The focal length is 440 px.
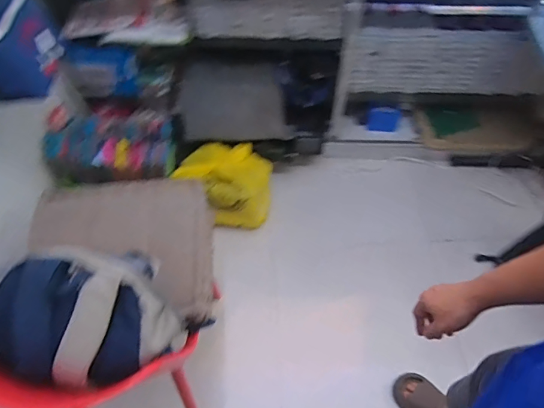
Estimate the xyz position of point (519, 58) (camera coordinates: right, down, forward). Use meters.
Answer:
(0.827, -0.485, 1.454)

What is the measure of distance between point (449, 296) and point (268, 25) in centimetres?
106.4

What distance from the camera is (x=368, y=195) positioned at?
1747 millimetres

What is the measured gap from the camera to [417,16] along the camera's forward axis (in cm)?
149.7

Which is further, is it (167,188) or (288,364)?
(288,364)

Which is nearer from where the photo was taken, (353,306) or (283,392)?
(283,392)

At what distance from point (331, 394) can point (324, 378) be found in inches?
2.11

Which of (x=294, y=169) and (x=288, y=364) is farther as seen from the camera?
(x=294, y=169)

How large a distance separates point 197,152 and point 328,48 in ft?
1.87

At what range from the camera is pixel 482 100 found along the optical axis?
1.66 meters

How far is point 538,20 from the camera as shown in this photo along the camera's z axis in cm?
120.5

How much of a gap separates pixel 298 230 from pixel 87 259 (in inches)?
40.10

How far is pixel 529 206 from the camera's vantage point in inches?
66.10

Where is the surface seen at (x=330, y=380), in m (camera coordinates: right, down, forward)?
(0.192, 0.582, 1.438)

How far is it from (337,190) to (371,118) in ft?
1.06

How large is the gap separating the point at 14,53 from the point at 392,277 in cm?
134.0

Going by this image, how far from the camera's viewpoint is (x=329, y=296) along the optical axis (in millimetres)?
1585

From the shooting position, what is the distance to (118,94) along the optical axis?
1584mm

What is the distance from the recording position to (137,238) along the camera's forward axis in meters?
1.04

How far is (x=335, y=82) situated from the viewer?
1.56 metres

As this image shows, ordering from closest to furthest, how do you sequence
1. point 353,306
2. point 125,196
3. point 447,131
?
point 125,196
point 353,306
point 447,131

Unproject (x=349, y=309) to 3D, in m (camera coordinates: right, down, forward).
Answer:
(0.281, 0.381, 1.573)

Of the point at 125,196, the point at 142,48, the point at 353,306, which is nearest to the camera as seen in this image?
the point at 125,196
